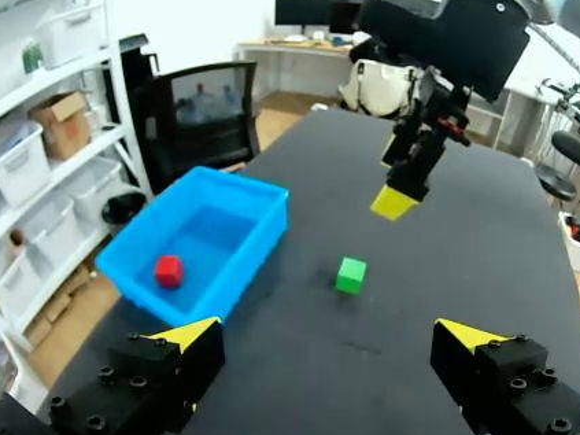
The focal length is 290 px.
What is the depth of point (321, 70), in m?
2.899
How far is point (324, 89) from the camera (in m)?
3.023
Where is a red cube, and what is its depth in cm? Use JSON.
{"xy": [170, 271], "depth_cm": 31.6}
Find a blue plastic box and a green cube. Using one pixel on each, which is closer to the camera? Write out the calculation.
Blue plastic box: pixel (215, 220), depth ≈ 43.5 cm
Green cube: pixel (350, 277), depth ≈ 34.1 cm
Compare the depths: 34.1 < 43.5
Closer to the camera: green cube
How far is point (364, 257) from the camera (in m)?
0.406
